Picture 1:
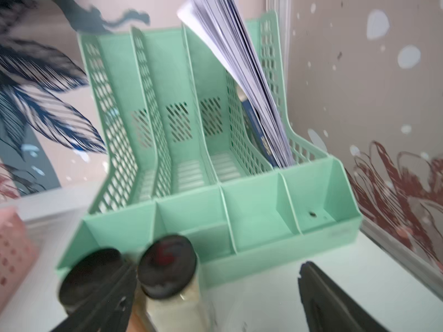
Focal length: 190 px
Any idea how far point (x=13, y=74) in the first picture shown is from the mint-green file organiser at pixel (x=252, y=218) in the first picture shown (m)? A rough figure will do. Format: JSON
{"result_m": 0.54}
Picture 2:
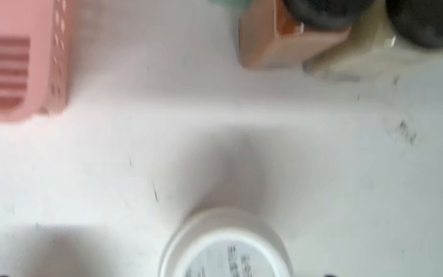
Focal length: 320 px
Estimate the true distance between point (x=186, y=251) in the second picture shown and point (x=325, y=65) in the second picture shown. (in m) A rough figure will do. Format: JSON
{"result_m": 0.15}
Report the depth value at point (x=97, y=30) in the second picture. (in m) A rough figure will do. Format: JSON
{"result_m": 0.23}
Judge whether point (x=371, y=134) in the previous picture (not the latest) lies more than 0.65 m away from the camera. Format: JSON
{"result": false}
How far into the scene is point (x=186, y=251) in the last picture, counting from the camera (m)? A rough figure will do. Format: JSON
{"result_m": 0.17}
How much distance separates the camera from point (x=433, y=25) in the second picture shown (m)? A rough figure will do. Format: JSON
{"result_m": 0.17}
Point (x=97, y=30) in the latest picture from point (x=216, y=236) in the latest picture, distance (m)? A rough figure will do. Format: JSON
{"result_m": 0.17}
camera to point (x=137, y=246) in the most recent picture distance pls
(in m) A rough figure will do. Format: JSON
{"result_m": 0.24}
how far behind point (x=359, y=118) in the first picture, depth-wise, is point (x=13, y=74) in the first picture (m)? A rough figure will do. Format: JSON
{"result_m": 0.05}
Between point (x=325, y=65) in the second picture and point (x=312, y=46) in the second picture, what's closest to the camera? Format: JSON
{"result": "point (x=312, y=46) in the second picture"}
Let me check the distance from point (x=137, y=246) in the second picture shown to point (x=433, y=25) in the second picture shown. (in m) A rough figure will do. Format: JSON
{"result_m": 0.22}
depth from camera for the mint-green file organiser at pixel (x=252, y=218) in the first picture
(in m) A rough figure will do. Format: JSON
{"result_m": 0.28}
